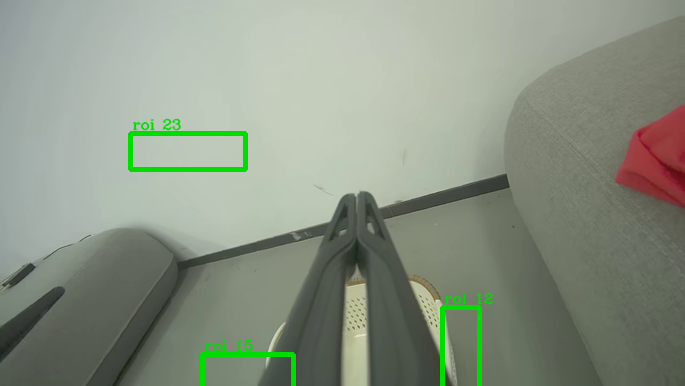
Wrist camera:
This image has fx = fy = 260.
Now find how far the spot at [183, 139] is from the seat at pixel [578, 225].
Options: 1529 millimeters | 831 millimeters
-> 831 millimeters
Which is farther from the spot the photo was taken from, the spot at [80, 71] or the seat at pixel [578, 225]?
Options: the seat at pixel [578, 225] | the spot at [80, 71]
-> the spot at [80, 71]
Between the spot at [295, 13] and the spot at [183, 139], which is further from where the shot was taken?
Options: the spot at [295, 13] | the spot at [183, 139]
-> the spot at [183, 139]
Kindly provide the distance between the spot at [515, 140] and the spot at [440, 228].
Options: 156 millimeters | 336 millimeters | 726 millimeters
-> 336 millimeters
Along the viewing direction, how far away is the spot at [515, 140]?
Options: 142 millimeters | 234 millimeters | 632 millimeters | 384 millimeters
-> 384 millimeters
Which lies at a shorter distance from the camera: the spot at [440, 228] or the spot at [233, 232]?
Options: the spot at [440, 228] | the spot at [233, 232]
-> the spot at [440, 228]
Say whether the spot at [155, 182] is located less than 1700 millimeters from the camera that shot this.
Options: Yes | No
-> Yes
